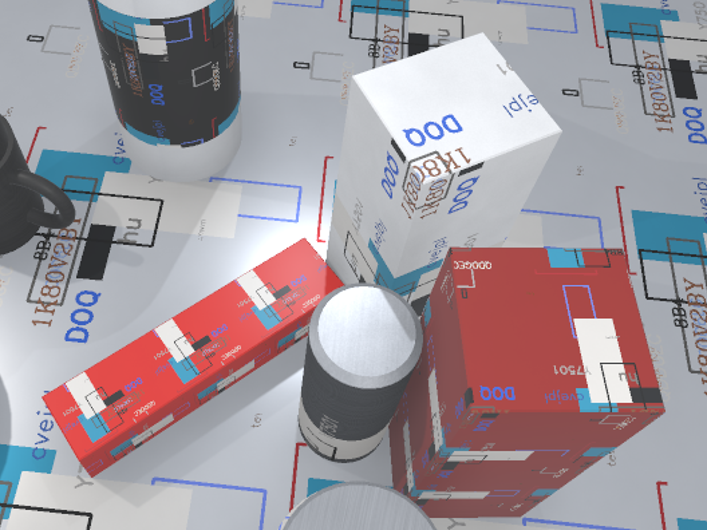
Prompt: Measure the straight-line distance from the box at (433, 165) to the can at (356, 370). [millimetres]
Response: About 96 millimeters

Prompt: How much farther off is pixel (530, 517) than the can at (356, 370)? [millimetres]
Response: About 111 millimeters

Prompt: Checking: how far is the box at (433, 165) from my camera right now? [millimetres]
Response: About 334 millimeters

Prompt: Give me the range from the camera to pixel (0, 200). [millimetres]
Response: About 463 millimeters

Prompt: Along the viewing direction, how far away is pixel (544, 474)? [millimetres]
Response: About 371 millimeters

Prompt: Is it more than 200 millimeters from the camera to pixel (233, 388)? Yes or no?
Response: Yes

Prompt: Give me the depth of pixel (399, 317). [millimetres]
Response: About 363 millimeters

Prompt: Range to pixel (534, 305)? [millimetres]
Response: About 310 millimeters

